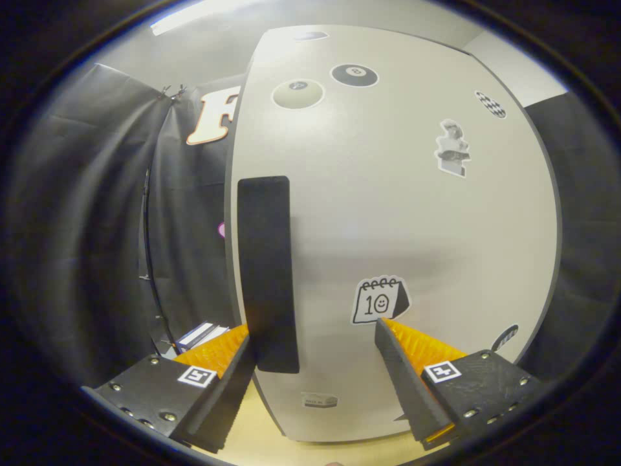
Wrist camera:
What's the distance from my viewpoint to the white cabinet door seen at (394, 219)?
0.123 meters

Q: distance between the white cabinet door seen at (394, 219) and the calendar sticker seen at (380, 301)?
0.060 meters

Point (201, 215) and point (336, 327): distance?
0.626 meters

At what distance from the camera does the calendar sticker seen at (380, 301) appear?
0.125 meters

quick check: point (251, 141) or point (205, 219) closer to cam?
point (251, 141)

